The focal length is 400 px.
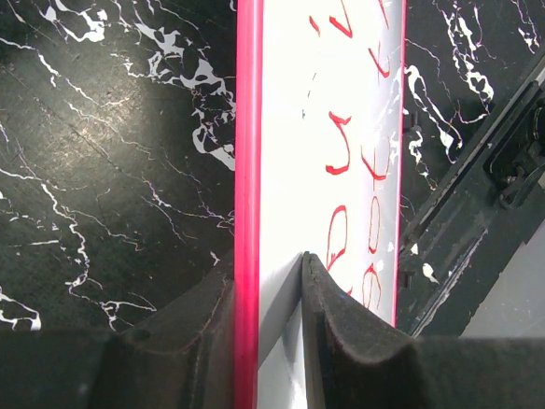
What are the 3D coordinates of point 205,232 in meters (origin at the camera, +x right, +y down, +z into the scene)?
(-0.054, 0.023, 0.328)

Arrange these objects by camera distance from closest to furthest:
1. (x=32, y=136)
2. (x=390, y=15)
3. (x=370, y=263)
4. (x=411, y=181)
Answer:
(x=370, y=263)
(x=32, y=136)
(x=390, y=15)
(x=411, y=181)

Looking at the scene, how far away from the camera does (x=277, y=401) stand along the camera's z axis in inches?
5.00

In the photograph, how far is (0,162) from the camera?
0.901 ft

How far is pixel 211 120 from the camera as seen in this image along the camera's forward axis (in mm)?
326

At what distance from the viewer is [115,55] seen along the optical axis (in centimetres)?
29.8

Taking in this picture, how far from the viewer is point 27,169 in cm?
28.0

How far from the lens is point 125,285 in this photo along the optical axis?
307mm

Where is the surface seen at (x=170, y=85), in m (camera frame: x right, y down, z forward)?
(-0.078, -0.091, 0.313)

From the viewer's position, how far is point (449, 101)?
1.377 ft

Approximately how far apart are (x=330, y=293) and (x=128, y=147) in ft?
0.81

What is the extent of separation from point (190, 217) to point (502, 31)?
1.305 ft

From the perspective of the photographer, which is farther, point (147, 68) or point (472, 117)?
point (472, 117)

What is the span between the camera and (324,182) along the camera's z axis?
0.16 metres

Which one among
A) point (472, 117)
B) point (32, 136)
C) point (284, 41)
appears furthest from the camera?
point (472, 117)

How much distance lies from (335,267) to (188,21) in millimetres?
237

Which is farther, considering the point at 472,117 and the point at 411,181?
the point at 472,117

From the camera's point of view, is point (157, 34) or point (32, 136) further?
point (157, 34)

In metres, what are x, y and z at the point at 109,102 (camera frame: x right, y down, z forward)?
(-0.119, -0.075, 0.298)

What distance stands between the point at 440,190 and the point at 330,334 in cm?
38.4

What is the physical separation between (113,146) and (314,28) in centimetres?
20.2

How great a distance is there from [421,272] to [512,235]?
138mm

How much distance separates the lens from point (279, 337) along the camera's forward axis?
12.7 cm
